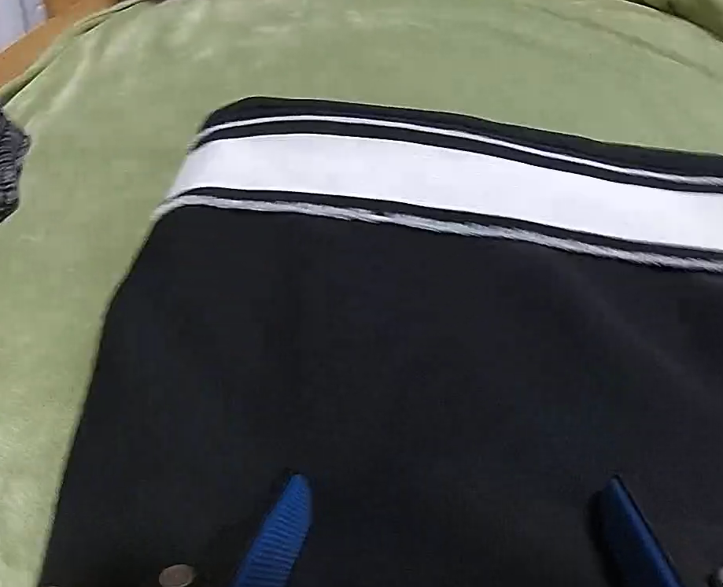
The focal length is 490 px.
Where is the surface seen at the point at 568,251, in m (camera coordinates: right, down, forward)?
(0.069, -0.015, 0.153)

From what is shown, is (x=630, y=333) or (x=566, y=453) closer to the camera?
(x=566, y=453)

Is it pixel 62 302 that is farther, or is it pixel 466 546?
pixel 62 302

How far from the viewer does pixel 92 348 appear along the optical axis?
0.163m

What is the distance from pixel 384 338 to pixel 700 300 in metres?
0.108

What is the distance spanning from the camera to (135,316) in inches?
5.92

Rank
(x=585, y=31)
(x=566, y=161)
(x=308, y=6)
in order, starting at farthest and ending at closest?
(x=308, y=6) > (x=585, y=31) > (x=566, y=161)

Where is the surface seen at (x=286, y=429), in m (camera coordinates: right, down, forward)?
(-0.020, 0.035, 0.124)

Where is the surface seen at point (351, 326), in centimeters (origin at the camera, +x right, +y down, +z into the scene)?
(-0.3, 0.9, 14.2)

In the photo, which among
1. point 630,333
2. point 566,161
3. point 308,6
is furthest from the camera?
point 308,6

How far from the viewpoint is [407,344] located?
0.137 m

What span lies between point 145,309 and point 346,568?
0.104 metres

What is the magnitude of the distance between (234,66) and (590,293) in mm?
319

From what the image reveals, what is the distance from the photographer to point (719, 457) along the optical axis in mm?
102

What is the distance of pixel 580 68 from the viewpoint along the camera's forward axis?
0.328m

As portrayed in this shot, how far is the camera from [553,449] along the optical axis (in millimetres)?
112

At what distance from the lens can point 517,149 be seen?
0.590 feet

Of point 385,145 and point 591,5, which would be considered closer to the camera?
point 385,145

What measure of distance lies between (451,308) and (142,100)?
0.996ft

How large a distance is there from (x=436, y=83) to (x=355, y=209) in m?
0.175

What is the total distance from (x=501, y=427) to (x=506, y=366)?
0.74 inches

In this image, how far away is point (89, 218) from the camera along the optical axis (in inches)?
8.73

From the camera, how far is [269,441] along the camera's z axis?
12.2 cm
